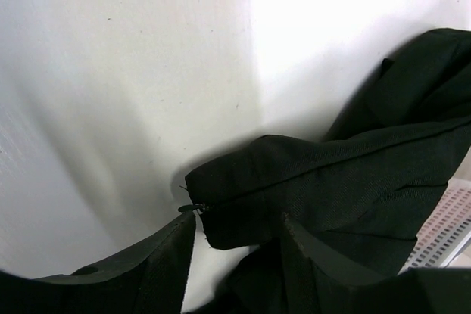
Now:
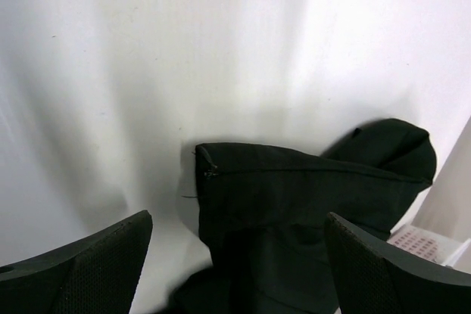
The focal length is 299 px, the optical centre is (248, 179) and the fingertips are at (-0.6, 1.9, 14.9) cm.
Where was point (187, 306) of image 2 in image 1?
[238, 294]
